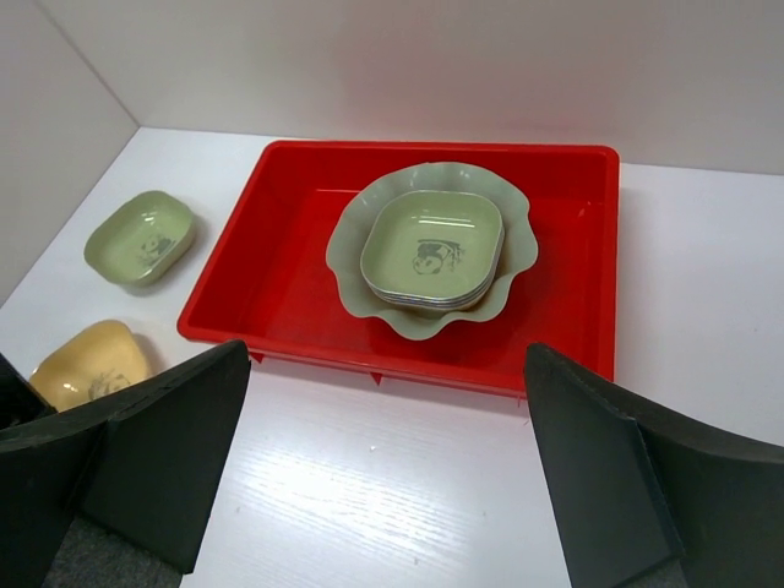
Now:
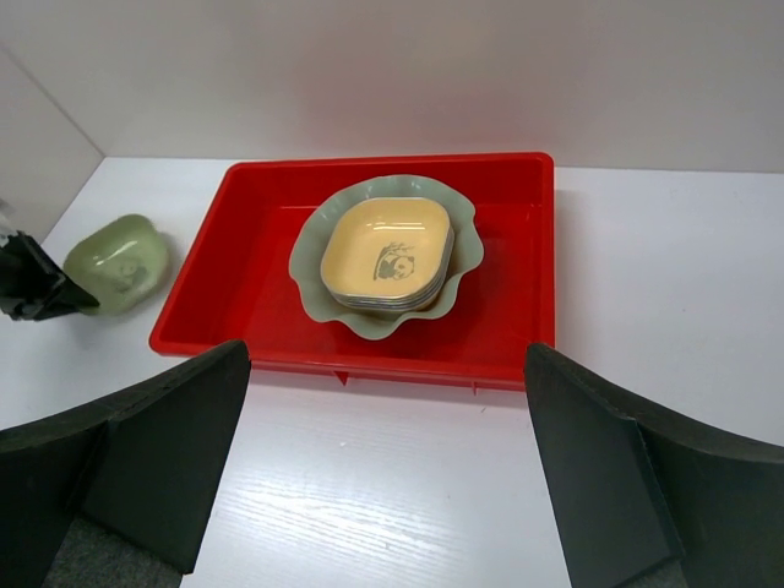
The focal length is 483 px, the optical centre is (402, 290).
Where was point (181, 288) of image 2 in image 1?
[213, 270]
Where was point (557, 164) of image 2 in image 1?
[623, 160]
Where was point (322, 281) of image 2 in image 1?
[361, 273]
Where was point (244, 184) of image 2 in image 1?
[282, 163]
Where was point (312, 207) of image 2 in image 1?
[353, 192]
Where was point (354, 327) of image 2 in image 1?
[394, 325]
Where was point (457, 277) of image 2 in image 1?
[508, 278]
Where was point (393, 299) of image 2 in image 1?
[437, 297]
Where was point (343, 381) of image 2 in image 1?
[377, 381]
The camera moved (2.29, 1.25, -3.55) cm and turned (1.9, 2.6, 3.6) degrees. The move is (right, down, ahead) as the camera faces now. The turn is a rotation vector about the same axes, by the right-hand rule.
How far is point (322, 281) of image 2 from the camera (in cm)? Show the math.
In image 1: (361, 273)
Lens distortion: small
With the camera's turn undone = (361, 273) rotated by (-1.9, -2.6, -3.6) degrees = (338, 292)
Shift in x = 338 - 322 = 16 px
Pixels from centre = 338 - 402 = -64 px
Depth = (focal length × move right - pixels from centre × move ahead) / shift = (483 × 2.29 - (-64) × (-3.55)) / 16 = (1106.07 - 227.2) / 16 = 878.87 / 16 = 54.9 cm
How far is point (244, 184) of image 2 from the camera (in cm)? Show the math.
In image 1: (282, 163)
Lens distortion: small
With the camera's turn undone = (282, 163) rotated by (-1.9, -2.6, -3.6) degrees = (252, 187)
Shift in x = 252 - 244 = 8 px, too small to triangulate
Estimated depth ≈ 66.5 cm
